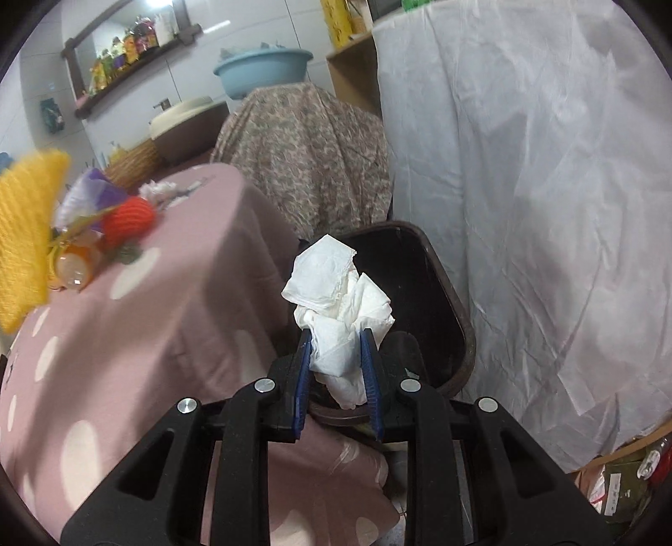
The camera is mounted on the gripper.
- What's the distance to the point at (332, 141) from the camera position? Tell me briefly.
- Roughly 70.7 cm.
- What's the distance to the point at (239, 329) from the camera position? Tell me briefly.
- Roughly 18.3 cm.
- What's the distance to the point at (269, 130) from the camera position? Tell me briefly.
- Roughly 65.0 cm.
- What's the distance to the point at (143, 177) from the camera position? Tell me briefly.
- Roughly 67.3 cm.
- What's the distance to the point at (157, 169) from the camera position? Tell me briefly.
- Roughly 70.8 cm.
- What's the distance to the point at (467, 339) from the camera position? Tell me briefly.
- Roughly 23.6 cm.
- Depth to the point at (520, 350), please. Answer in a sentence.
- The point at (520, 350) sits about 24.9 cm away.
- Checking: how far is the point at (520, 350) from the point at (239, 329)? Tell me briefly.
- ~31.2 cm
